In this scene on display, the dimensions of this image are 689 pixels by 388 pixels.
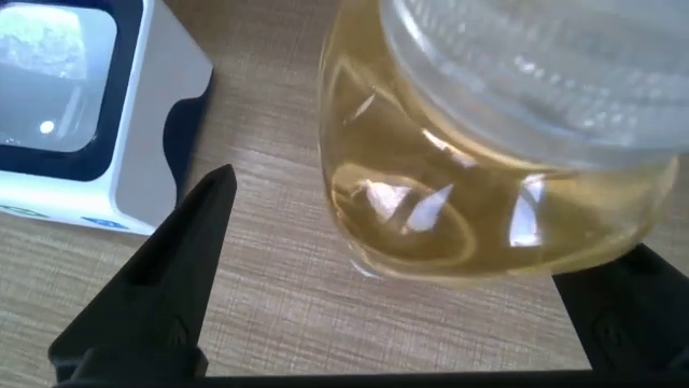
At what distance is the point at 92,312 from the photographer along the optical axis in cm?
6.9

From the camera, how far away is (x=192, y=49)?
174mm

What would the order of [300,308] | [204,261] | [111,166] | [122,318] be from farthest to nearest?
[300,308] → [111,166] → [204,261] → [122,318]

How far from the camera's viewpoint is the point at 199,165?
195 mm

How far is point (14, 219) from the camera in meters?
0.18

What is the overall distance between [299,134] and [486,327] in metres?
0.14

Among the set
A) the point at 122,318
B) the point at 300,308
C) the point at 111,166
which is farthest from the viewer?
the point at 300,308

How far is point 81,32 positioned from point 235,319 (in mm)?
147

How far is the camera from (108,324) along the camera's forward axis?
0.220 feet

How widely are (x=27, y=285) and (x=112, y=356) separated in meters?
0.17

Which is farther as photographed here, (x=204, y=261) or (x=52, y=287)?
(x=52, y=287)

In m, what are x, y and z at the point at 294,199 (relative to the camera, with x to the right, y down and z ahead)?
(-0.027, 0.004, 0.191)

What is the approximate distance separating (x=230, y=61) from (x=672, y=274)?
0.22m

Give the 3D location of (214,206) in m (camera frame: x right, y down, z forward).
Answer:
(-0.038, 0.004, 0.102)

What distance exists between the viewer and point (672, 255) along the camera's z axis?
0.618 ft

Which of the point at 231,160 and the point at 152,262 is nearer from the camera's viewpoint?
the point at 152,262

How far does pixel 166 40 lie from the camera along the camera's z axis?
0.507 ft

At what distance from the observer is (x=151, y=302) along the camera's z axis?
0.07 m

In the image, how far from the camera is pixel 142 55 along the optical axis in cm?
14.3

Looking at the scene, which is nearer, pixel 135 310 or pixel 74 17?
pixel 135 310

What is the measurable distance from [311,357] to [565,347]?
0.413 feet

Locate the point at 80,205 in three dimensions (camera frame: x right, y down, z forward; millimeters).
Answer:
(-106, 5, 139)

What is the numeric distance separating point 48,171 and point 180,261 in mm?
100
